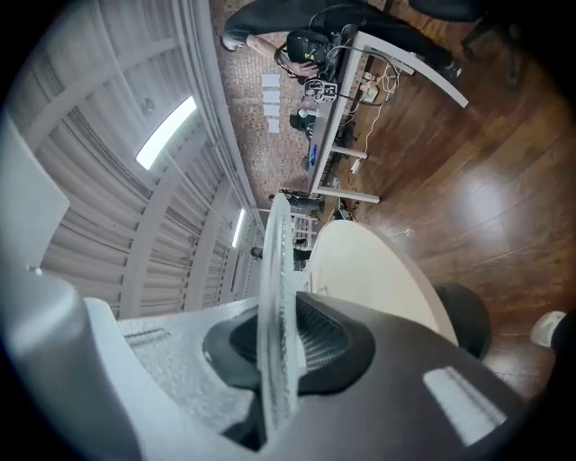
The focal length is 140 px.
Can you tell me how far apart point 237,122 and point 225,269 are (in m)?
4.30

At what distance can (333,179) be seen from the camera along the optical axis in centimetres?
278.0

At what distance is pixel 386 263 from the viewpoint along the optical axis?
6.01 inches

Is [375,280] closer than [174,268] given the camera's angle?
Yes

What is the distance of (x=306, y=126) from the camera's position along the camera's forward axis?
1.90 metres

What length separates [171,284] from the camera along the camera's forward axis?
192.3 cm

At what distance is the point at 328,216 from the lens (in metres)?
2.96

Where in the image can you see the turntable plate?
(274, 296)

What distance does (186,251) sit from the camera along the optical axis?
2.37 metres

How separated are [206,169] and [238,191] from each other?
4.186ft

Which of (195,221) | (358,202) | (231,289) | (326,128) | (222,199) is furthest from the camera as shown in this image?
(231,289)

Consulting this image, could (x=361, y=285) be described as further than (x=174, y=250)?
No

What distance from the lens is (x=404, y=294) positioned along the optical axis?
0.367ft

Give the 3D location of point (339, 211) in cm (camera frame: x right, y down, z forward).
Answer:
(71.1, -23.9, 193.6)

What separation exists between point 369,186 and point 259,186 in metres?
3.44

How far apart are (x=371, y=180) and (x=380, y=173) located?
0.557ft

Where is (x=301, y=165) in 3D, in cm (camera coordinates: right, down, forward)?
(24.9, -152.0, 313.9)

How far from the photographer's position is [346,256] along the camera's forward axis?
0.28 meters
